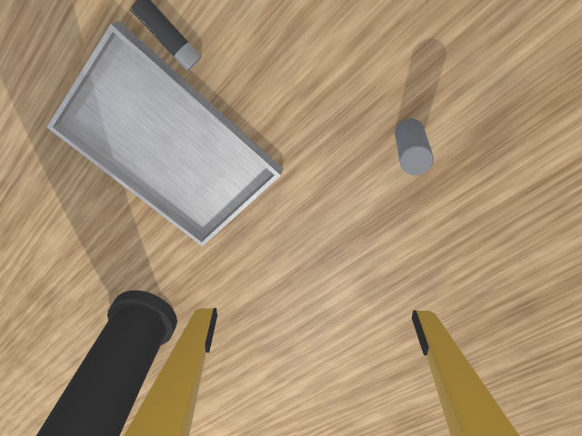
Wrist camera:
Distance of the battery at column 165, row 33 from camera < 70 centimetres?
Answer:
Yep.
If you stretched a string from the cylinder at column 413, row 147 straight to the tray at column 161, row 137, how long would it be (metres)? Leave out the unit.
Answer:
0.247
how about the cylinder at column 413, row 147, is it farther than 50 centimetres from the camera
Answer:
Nope.
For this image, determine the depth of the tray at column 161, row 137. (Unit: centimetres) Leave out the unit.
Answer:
43.6
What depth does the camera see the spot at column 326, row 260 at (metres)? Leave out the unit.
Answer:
0.500
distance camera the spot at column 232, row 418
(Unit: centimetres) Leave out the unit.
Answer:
70.6
